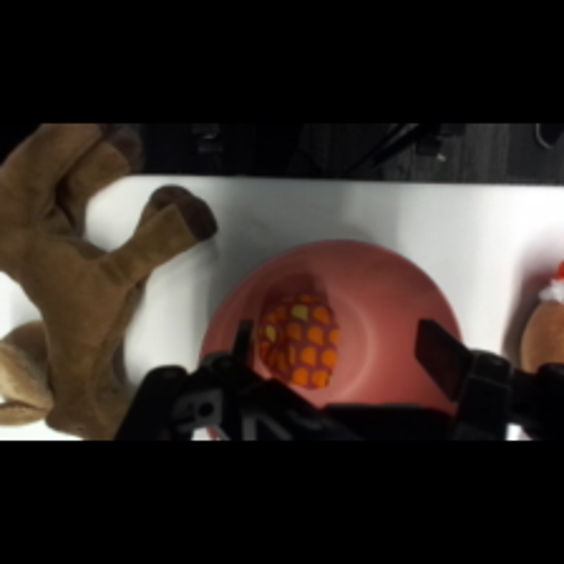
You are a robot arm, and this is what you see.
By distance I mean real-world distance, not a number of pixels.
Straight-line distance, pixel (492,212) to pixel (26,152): 35.1 centimetres.
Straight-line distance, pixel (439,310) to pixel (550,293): 11.8 centimetres.
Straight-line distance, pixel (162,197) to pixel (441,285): 24.0 centimetres.
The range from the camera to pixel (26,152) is 19.1 centimetres.
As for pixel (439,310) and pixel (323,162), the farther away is pixel (323,162).
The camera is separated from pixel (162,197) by 22.6 centimetres.
